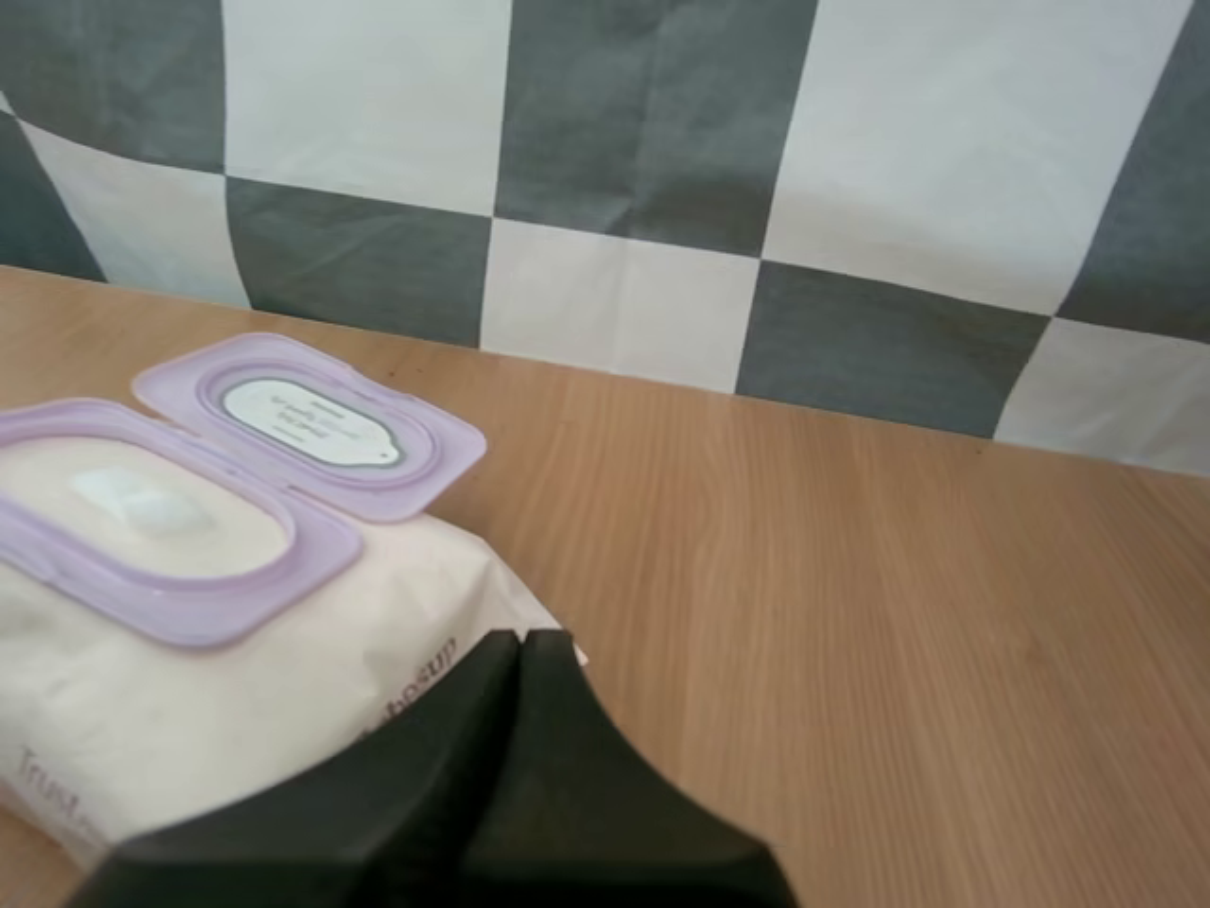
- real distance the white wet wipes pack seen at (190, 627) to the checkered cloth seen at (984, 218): 39 centimeters
